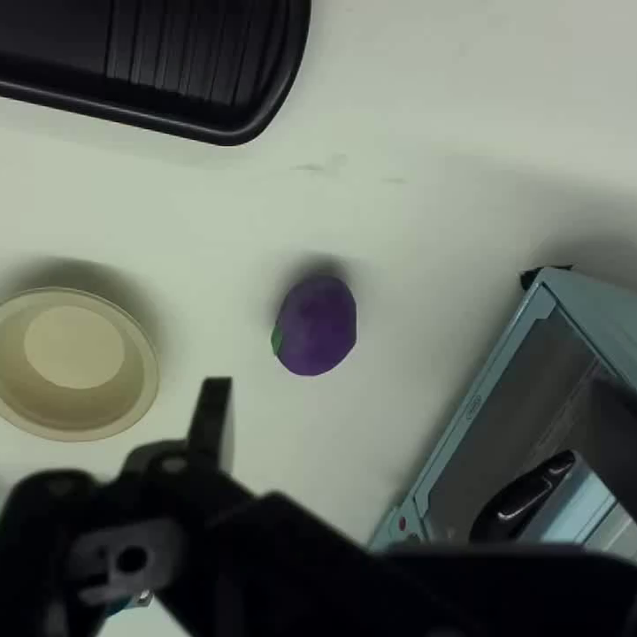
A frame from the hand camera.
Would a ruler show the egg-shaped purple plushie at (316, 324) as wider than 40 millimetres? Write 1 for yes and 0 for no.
1
